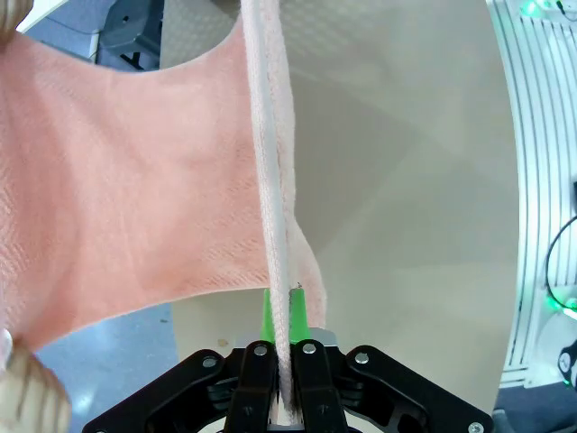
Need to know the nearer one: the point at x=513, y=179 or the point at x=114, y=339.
the point at x=513, y=179
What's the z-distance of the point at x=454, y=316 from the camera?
453 mm
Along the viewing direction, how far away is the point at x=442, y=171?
442 mm
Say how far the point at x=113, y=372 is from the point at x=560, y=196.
2381 mm
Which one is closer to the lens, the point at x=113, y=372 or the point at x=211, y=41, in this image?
the point at x=211, y=41
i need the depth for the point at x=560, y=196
513 mm
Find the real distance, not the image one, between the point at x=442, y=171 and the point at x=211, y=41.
442 mm
